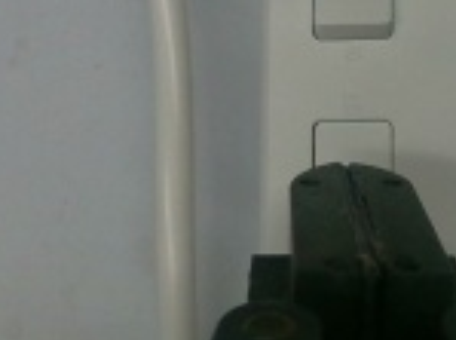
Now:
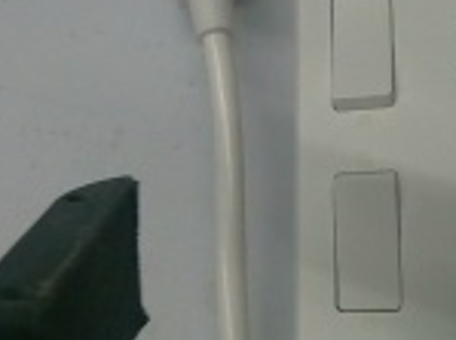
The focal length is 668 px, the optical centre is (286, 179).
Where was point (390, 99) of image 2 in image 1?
[386, 29]
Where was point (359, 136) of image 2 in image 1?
[346, 74]
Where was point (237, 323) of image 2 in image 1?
[182, 297]
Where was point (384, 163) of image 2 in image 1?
[376, 111]
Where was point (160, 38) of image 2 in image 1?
out of view
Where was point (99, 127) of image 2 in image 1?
out of view
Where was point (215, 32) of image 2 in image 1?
out of view
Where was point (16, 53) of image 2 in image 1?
out of view
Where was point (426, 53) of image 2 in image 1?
out of view
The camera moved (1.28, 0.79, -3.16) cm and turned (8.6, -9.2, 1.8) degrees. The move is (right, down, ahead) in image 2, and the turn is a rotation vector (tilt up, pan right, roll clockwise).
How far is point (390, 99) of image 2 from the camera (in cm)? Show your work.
Match in image 1: (386, 29)
Lens distortion: small
With the camera's turn undone = (386, 29) rotated by (-8.6, 9.2, -1.8) degrees = (493, 123)
Shift in x = 493 - 390 = 103 px
Pixels from centre = 493 - 286 = 207 px
Depth = (focal length * move right - pixels from centre * move ahead) / shift = (668 * 1.28 - 207 * (-3.16)) / 103 = (855.04 - (-654.12)) / 103 = 1509.16 / 103 = 14.7 cm
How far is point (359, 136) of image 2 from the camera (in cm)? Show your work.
Match in image 1: (346, 74)
Lens distortion: small
With the camera's turn undone = (346, 74) rotated by (-8.6, 9.2, -1.8) degrees = (454, 170)
Shift in x = 454 - 359 = 95 px
Pixels from centre = 454 - 286 = 168 px
Depth = (focal length * move right - pixels from centre * move ahead) / shift = (668 * 1.28 - 168 * (-3.16)) / 95 = (855.04 - (-530.88)) / 95 = 1385.92 / 95 = 14.6 cm
